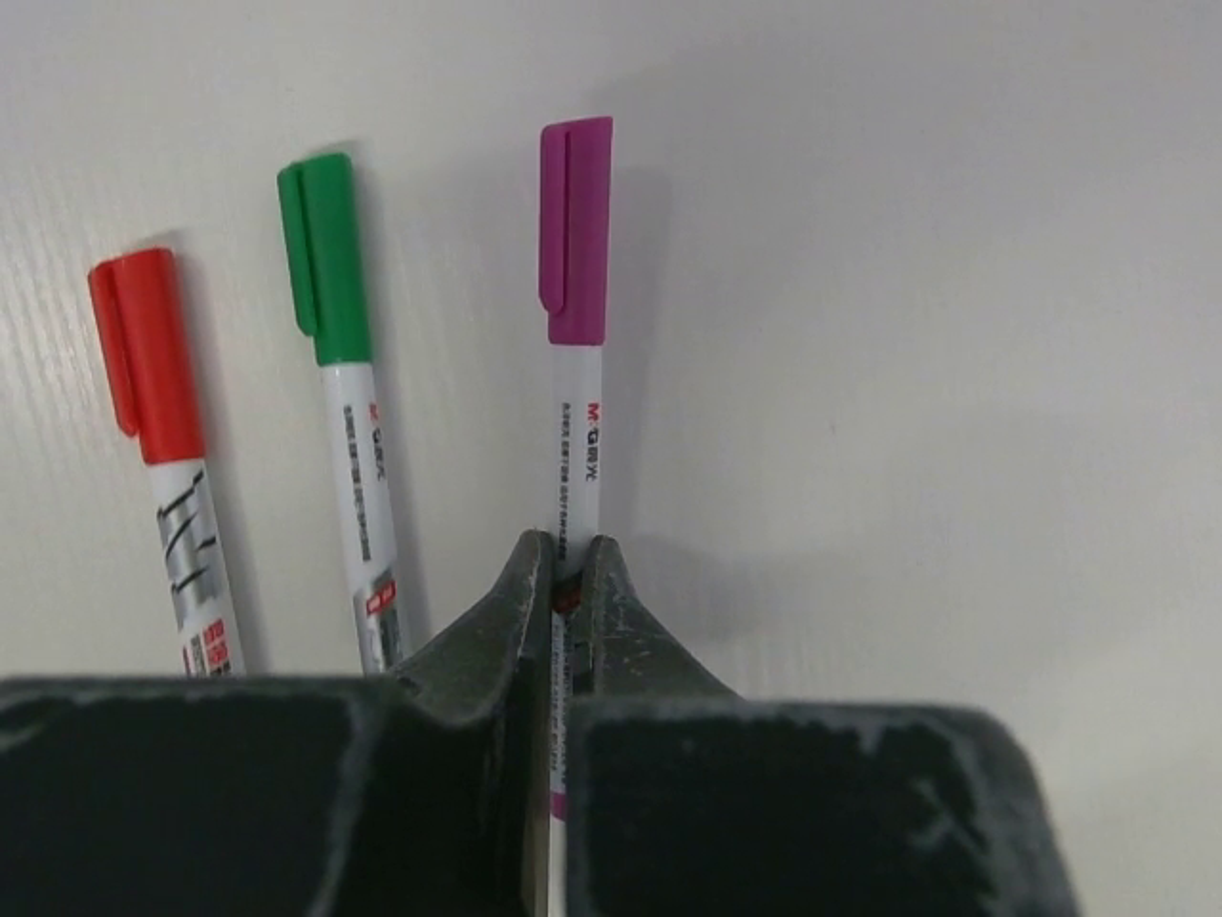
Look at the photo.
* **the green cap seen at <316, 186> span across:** 1.3 cm
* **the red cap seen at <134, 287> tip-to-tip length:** 4.0 cm
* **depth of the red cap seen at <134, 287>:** 13.8 cm
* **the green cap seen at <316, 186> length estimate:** 3.9 cm
